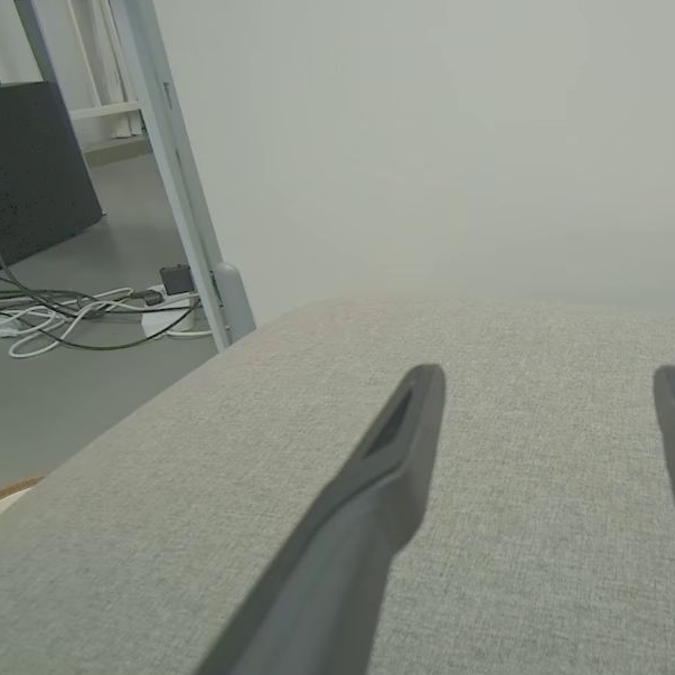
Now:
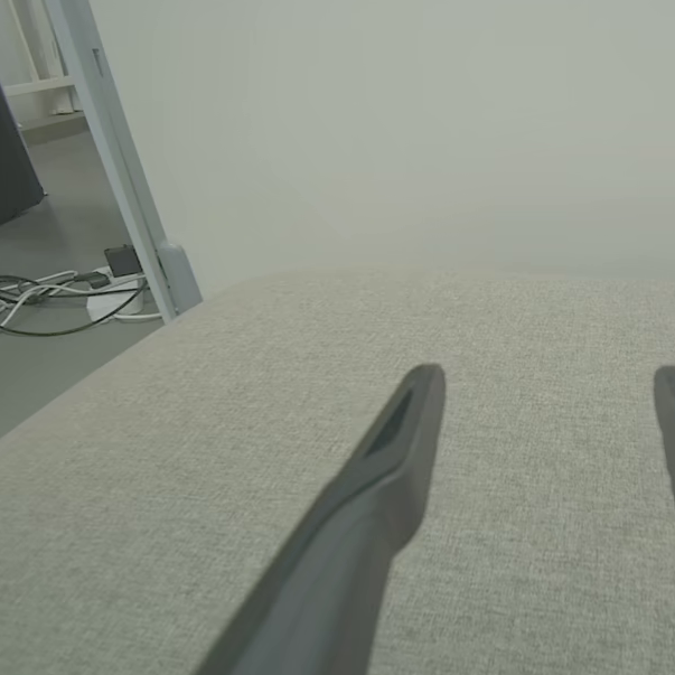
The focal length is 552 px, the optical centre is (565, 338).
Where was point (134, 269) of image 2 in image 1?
[187, 287]
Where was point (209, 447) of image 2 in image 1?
[282, 466]
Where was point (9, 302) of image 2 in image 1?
[69, 317]
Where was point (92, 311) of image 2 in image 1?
[146, 327]
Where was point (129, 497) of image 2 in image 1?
[209, 512]
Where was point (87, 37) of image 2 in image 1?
[159, 71]
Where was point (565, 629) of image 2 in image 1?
[627, 656]
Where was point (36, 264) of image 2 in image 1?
[94, 280]
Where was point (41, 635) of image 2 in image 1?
[132, 640]
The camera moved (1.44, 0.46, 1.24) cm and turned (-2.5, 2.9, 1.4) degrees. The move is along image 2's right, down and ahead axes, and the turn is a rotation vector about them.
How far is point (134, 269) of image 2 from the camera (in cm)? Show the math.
Same point in image 1: (187, 287)
Lens distortion: too large to triangulate
Depth by eye: about 128.0 cm
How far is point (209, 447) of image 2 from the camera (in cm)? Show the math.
Same point in image 1: (282, 466)
Lens distortion: small
With the camera's turn undone = (282, 466) rotated by (2.5, -2.9, -1.4) degrees = (252, 451)
Parallax in x = 252 - 209 = 43 px
Pixels from centre = 252 - 565 = -313 px
Depth = (focal length * move right - pixels from centre * move ahead) / parallax = (552 * 1.44 - (-313) * 1.24) / 43 = (794.88 - (-388.12)) / 43 = 1183 / 43 = 27.5 cm
